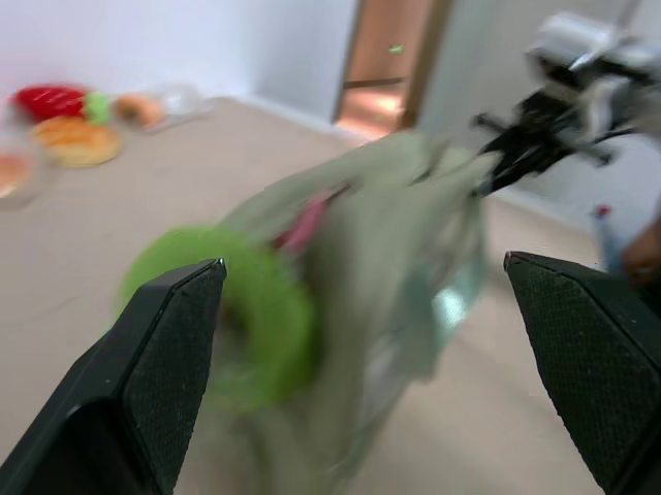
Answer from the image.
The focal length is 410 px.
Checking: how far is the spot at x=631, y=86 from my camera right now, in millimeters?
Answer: It's 279 mm away.
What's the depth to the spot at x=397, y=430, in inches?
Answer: Approximately 10 in.
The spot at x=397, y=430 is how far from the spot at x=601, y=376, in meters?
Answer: approx 0.21 m
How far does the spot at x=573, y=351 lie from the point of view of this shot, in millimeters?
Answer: It's about 75 mm away.
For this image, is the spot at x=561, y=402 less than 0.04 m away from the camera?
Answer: nope
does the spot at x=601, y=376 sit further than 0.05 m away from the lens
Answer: yep
